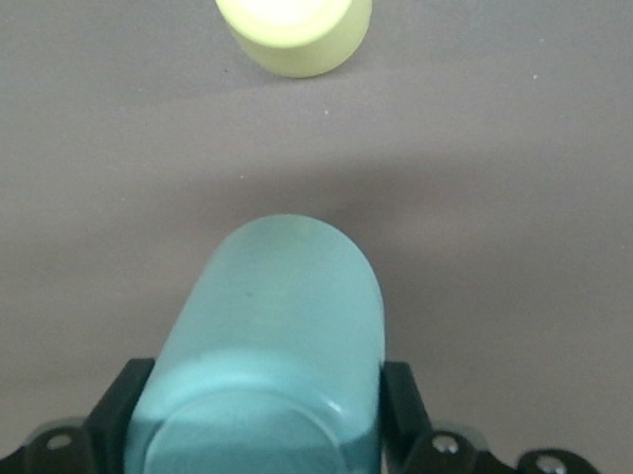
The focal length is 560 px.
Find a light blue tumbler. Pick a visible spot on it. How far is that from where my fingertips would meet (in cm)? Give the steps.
Where the fingertips would meet: pixel (272, 388), depth: about 16.4 cm
Light blue tumbler: pixel (253, 434), depth: about 11.6 cm
Ahead = object depth - fingertip depth = 11.6 - 16.4 = -4.8 cm
Right of the fingertips: about -0.1 cm
Down from the fingertips: about -0.8 cm
Distance = sqrt(ahead^2 + right^2 + down^2) = sqrt((-4.8)^2 + (-0.1)^2 + (-0.8)^2) = 4.9 cm
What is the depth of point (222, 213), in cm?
31.2
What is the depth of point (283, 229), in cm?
19.3
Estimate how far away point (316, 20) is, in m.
0.214
